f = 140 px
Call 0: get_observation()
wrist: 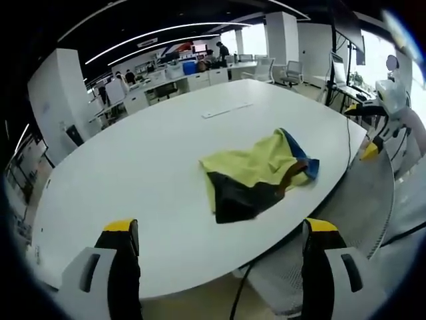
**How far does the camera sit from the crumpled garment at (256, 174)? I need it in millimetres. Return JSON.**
{"result_mm": 336}

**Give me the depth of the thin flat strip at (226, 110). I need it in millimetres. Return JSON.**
{"result_mm": 686}

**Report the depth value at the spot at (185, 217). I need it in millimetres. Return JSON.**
{"result_mm": 299}

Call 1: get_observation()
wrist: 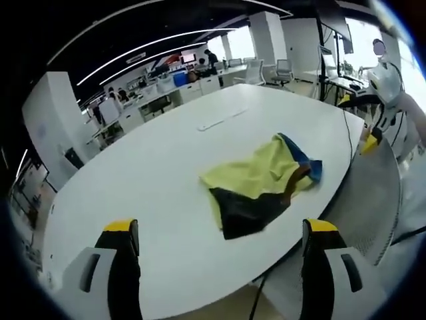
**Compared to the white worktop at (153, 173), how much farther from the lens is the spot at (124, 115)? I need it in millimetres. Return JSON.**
{"result_mm": 1359}

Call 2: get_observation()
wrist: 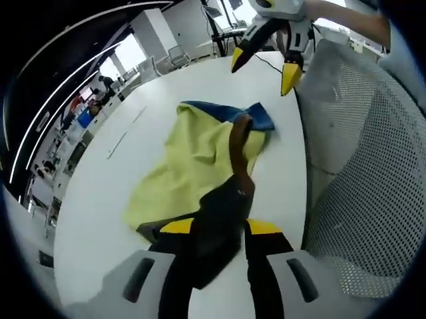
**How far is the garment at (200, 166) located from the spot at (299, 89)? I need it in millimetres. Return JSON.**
{"result_mm": 306}

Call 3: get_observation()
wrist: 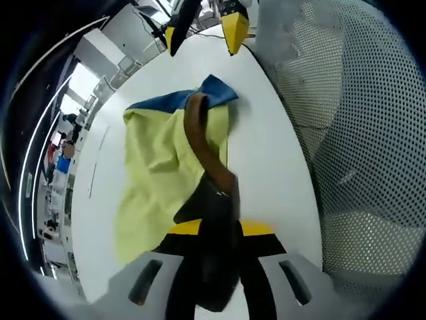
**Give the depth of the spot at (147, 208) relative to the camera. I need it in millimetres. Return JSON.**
{"result_mm": 152}

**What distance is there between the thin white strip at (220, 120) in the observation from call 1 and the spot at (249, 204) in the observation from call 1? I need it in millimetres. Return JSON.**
{"result_mm": 499}

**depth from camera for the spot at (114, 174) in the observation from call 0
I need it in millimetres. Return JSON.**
{"result_mm": 441}

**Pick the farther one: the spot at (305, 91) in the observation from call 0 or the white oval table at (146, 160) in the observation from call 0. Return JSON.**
{"result": "spot at (305, 91) in the observation from call 0"}

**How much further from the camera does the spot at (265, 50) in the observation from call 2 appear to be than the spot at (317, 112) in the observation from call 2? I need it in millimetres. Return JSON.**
{"result_mm": 1361}

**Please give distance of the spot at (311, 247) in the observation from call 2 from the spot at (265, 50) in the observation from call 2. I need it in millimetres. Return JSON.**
{"result_mm": 2374}

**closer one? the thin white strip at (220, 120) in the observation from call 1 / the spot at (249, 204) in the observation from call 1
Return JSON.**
{"result": "spot at (249, 204) in the observation from call 1"}

